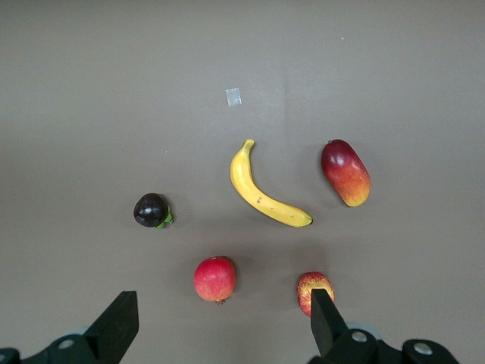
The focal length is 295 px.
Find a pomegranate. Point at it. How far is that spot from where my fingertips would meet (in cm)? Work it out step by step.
Where the fingertips would meet: pixel (226, 296), depth ≈ 16.4 cm
Pomegranate: pixel (215, 279), depth ≈ 51.4 cm
Forward = object depth - fingertip depth = 51.4 - 16.4 = 35.0 cm
Right of the fingertips ≈ -4.1 cm
Down from the fingertips ≈ 10.3 cm
Straight-line distance = √(forward² + right² + down²) = √(35.0² + (-4.1)² + 10.3²) = 36.7 cm
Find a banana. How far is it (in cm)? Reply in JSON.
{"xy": [259, 199], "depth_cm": 51.6}
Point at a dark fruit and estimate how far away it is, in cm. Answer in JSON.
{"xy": [151, 211], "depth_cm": 52.0}
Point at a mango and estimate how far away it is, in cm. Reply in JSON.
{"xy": [346, 172], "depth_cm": 48.2}
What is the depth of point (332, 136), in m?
0.53
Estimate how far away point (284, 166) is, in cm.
54.4
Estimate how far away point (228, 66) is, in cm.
52.8
